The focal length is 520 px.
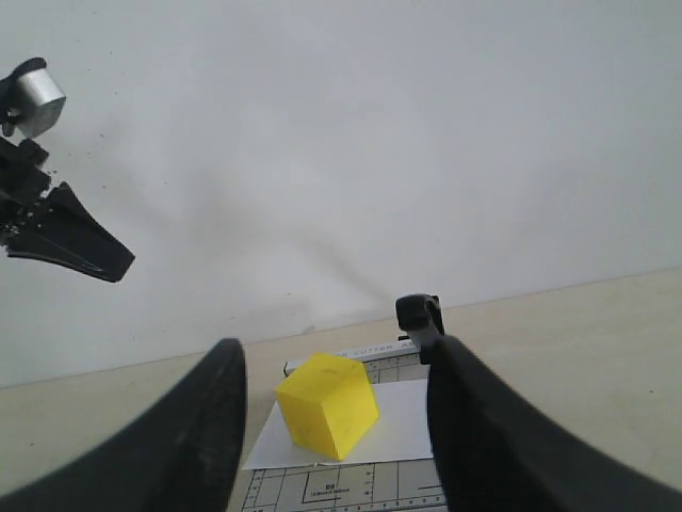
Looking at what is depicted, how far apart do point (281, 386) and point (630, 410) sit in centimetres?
31.3

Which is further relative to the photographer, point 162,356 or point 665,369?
point 162,356

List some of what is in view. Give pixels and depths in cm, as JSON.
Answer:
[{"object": "cube", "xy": [327, 404], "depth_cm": 44.4}]

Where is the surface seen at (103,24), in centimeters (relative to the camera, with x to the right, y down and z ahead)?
(-28.8, -25.6, 64.9)

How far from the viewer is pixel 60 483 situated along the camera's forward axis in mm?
65

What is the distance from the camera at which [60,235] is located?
385mm

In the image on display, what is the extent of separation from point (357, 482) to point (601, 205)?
1.479 feet

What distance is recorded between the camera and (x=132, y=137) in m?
0.700

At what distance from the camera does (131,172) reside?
720 millimetres

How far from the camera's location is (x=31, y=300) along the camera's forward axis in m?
0.819

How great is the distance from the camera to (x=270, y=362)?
2.394ft

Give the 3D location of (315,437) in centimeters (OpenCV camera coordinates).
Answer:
(-2.1, 18.1, 46.8)

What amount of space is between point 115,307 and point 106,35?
0.392 metres

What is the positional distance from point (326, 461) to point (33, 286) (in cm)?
58.4

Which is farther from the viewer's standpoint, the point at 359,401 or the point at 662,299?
the point at 662,299

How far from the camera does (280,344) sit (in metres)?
0.771

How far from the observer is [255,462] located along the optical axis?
489 millimetres

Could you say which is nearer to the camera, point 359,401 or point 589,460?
point 589,460
